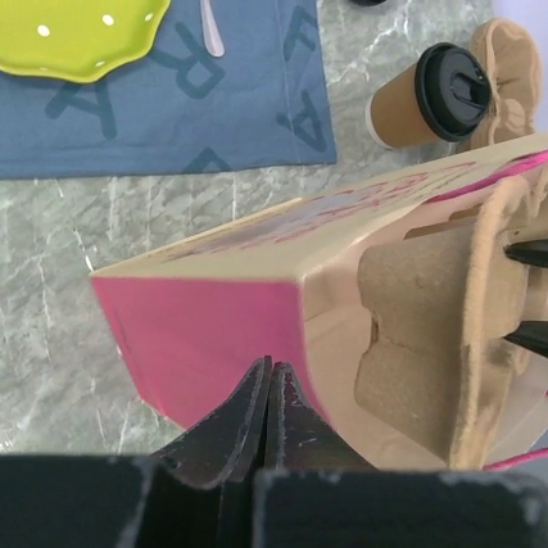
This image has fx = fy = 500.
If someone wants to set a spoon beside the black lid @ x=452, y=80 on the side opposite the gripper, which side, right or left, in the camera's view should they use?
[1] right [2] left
[1] right

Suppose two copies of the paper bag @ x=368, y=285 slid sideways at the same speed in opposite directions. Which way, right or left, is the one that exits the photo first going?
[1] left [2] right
[2] right

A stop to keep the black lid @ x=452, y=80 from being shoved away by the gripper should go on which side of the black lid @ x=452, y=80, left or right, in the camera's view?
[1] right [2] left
[1] right

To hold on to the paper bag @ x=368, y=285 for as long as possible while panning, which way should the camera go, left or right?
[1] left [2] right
[2] right

